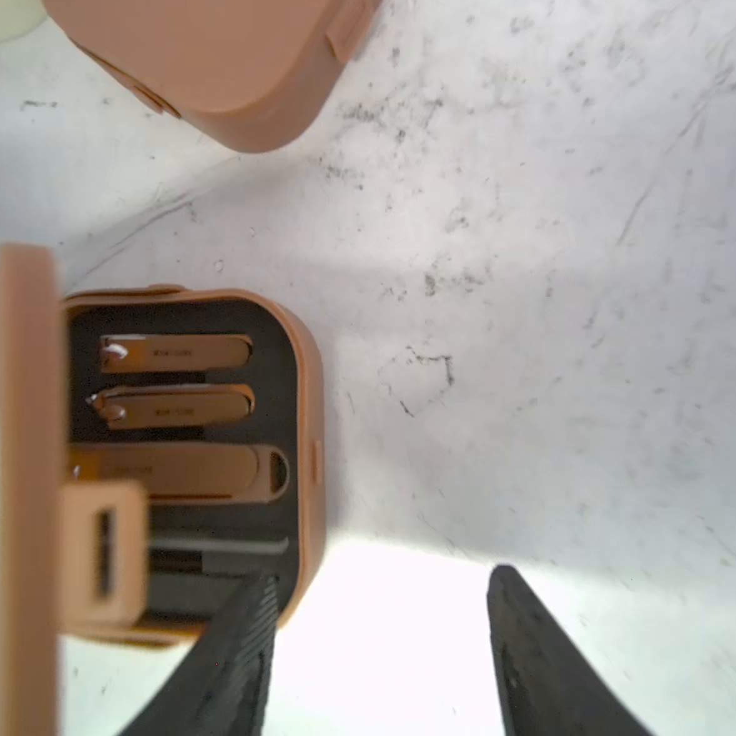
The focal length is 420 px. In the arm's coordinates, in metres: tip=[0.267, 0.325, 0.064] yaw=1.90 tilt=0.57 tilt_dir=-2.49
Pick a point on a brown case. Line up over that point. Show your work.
Brown case: pixel (233, 58)
Where the gripper would land: (408, 525)
Offset right in the picture ≈ -0.050 m
Offset up in the picture ≈ 0.138 m
Picture right, in the arm's axes = (cos(yaw), sin(yaw)) = (cos(1.90), sin(1.90)) = (-0.323, 0.946)
Picture up, in the arm's axes = (-sin(yaw), cos(yaw)) = (-0.946, -0.323)
Move = offset right × picture right + offset up × picture up = -0.050 × (-0.323, 0.946) + 0.138 × (-0.946, -0.323) = (-0.114, -0.092) m
Goal = tip + move = (0.267, 0.325) + (-0.114, -0.092) = (0.153, 0.233) m
Distance to move = √((-0.114)² + (-0.092)²) = 0.146 m
Lined up before moving (within 0.02 m)? 0.146 ≥ 0.02, so no
